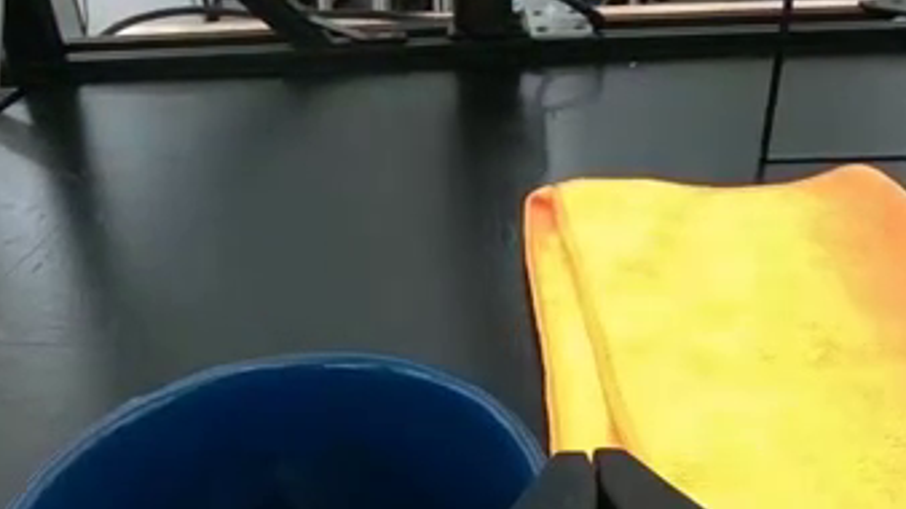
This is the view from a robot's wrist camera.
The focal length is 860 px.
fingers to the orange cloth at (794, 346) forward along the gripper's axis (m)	0.23
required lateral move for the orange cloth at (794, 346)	right
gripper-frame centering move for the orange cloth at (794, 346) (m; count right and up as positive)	[0.10, -0.07]
